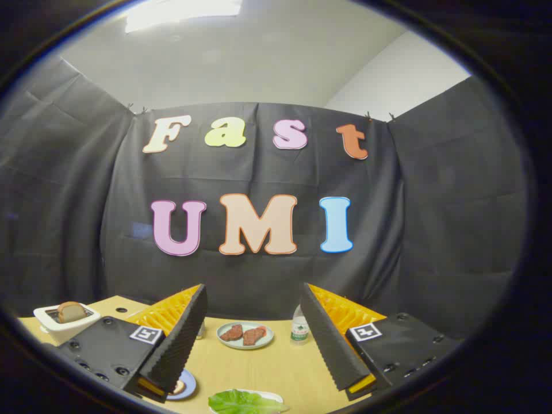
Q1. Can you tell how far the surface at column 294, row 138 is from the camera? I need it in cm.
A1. Approx. 95.8 cm

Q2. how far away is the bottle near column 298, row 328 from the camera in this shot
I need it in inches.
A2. Approx. 18.5 in

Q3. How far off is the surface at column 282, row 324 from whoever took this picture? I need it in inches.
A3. Approx. 25.9 in

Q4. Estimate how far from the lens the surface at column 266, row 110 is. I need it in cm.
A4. Approx. 98.6 cm

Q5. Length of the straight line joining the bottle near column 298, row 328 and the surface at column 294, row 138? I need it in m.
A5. Approx. 0.981 m

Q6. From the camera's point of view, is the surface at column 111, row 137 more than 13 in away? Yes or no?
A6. Yes

